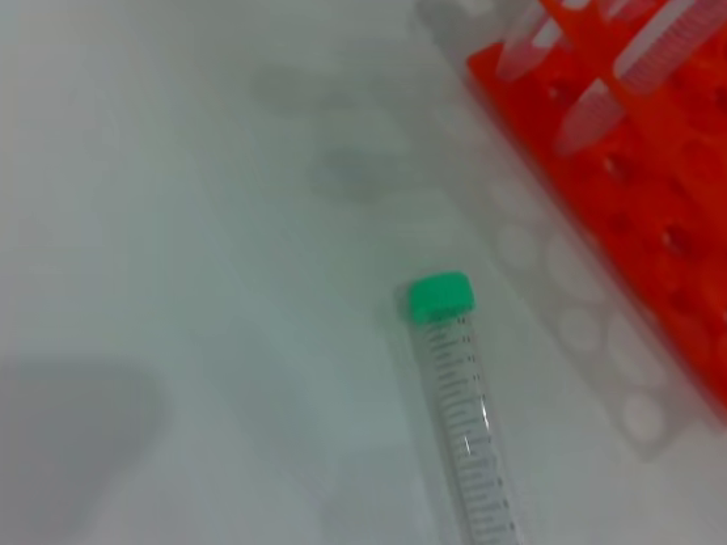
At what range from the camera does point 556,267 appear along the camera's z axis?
285 millimetres

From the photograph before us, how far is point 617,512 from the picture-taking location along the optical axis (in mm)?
255

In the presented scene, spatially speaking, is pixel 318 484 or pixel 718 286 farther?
pixel 718 286

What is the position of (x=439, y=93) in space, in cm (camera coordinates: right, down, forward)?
(2.8, -6.7, 29.9)

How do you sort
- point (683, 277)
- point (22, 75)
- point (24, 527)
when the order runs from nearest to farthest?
point (24, 527), point (22, 75), point (683, 277)

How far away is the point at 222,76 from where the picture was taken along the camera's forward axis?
26.8 cm

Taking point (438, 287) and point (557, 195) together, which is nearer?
point (438, 287)

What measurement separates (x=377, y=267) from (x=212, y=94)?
7.9cm

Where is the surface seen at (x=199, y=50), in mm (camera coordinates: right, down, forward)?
(-55, -75, 269)

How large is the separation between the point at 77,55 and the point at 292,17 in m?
0.08

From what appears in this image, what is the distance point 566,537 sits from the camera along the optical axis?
24.7 centimetres

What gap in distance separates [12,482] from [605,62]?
21.2 cm

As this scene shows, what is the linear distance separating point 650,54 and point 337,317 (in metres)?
0.12

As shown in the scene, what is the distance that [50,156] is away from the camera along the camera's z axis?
23.7 cm

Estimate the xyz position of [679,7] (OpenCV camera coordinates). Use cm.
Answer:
(8.8, -7.4, 22.8)

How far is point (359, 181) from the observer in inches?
10.69

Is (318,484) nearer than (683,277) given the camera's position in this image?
Yes

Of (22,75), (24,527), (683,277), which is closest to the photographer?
(24,527)

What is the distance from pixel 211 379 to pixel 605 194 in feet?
0.52

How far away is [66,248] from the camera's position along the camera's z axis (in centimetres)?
22.7

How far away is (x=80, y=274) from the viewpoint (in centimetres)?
22.6

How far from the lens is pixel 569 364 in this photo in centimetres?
27.1

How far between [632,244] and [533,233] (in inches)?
1.36
